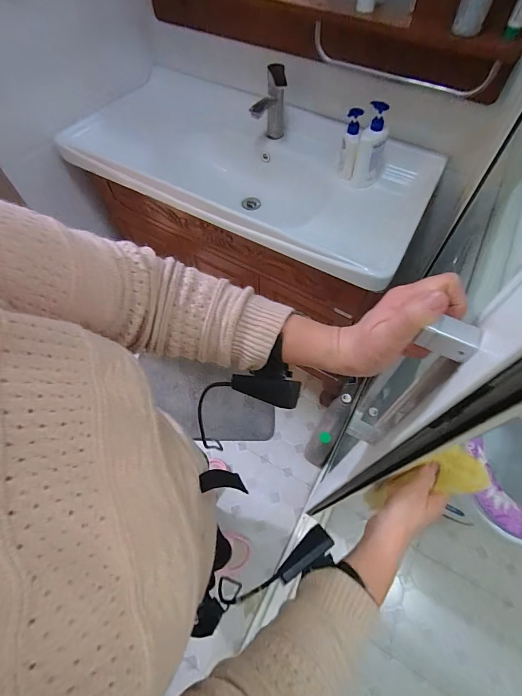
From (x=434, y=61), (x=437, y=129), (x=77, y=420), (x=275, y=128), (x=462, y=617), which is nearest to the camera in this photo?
(x=77, y=420)

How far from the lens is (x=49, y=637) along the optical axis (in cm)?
15.9

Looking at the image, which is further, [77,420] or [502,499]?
[502,499]

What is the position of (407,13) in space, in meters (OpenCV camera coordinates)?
(0.334, -0.764, 0.704)

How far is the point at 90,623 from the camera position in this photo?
174 mm

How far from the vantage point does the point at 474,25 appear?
600mm

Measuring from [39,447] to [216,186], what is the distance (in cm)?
106.4

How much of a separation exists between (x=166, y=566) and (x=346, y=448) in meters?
1.117

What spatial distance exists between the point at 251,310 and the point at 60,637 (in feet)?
0.801

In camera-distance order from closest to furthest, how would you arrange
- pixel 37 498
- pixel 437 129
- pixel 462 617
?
pixel 37 498, pixel 437 129, pixel 462 617

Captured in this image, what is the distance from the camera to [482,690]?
973 mm

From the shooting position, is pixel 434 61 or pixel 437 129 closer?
pixel 434 61

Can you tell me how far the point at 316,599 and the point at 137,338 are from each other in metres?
0.303

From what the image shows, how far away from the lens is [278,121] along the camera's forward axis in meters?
0.954

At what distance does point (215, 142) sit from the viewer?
1058mm

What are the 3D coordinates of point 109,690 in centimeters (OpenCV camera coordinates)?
(-6.9, 15.6, 16.3)

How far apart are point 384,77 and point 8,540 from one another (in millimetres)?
1034

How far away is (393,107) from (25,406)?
3.262 ft

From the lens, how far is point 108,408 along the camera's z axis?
0.236 metres

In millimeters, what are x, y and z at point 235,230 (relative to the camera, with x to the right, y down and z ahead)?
(-62, -302, 830)

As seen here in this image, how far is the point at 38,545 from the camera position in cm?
17.3

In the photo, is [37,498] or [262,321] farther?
[262,321]

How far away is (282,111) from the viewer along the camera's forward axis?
929mm
